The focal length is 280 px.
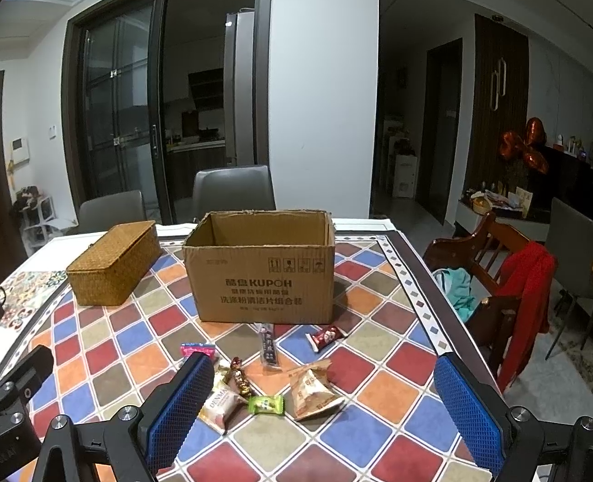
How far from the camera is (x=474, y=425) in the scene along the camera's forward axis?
6.0 centimetres

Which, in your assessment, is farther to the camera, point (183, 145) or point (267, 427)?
point (183, 145)

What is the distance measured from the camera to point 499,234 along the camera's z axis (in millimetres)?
738

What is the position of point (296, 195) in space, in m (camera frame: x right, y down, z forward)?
(-0.002, -0.268, 1.660)

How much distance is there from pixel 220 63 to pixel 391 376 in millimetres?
3905

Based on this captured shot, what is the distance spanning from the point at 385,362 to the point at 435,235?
2495 millimetres

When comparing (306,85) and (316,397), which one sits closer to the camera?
(316,397)

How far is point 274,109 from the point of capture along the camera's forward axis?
144.0 cm

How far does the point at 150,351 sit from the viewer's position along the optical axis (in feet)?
1.324

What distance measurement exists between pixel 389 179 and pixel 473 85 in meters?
1.856

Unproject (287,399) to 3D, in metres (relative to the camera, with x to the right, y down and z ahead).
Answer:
(-0.016, 0.206, 0.327)

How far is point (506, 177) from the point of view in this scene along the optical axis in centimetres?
215.7

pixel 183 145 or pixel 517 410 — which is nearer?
pixel 517 410

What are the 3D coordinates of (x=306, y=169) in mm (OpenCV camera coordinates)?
(55, -413, 1588)

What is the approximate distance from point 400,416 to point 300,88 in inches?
60.31

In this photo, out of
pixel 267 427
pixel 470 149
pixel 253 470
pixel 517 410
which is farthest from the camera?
pixel 470 149

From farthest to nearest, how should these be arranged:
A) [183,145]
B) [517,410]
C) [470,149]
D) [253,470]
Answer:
[183,145] > [470,149] > [253,470] > [517,410]

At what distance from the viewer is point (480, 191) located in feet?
7.026

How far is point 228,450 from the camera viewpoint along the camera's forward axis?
25.7 cm

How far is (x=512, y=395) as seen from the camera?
899 mm

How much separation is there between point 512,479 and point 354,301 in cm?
49.1

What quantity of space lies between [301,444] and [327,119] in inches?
59.65

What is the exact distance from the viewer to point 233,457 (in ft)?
0.816
